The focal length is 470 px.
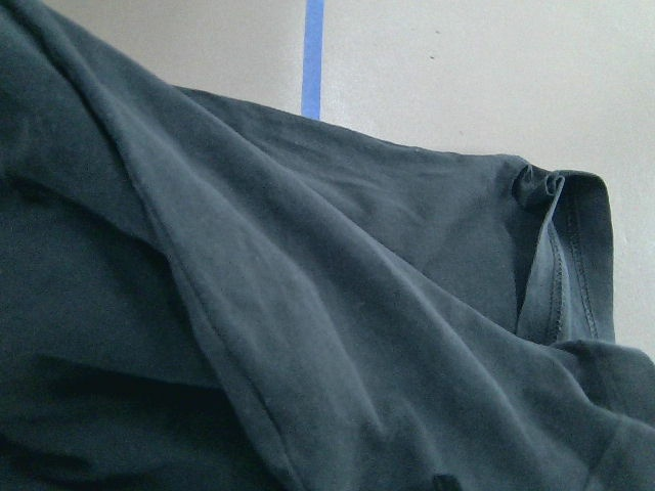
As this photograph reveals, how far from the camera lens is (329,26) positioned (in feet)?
0.861

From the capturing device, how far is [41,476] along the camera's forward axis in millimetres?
144

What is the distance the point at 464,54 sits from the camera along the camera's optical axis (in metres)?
0.294

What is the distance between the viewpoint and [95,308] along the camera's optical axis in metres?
0.140

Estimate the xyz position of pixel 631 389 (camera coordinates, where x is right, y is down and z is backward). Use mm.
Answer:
(122, 58, -189)

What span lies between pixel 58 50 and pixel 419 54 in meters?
0.200

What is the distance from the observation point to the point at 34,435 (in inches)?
5.56

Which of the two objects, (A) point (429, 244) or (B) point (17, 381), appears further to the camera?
(A) point (429, 244)

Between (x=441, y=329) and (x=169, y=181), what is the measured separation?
4.09 inches

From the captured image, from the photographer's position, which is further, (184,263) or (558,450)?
(558,450)

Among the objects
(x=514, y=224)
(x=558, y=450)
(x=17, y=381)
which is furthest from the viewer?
(x=514, y=224)

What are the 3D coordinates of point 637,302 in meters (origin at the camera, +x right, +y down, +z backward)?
(0.183, 0.035, -0.281)

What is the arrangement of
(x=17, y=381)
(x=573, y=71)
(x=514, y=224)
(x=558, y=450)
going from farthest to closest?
1. (x=573, y=71)
2. (x=514, y=224)
3. (x=558, y=450)
4. (x=17, y=381)

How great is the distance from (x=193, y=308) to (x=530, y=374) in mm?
131

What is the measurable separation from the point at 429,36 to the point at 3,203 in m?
0.244

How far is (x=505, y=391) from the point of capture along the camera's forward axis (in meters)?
0.180

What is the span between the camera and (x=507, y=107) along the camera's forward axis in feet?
0.960

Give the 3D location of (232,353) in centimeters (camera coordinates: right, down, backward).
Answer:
(-2.7, 3.1, -13.5)

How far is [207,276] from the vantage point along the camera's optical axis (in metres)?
0.138

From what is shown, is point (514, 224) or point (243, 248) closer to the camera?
point (243, 248)

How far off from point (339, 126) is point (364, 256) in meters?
0.091

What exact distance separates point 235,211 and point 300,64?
125 mm

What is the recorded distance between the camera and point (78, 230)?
0.145m
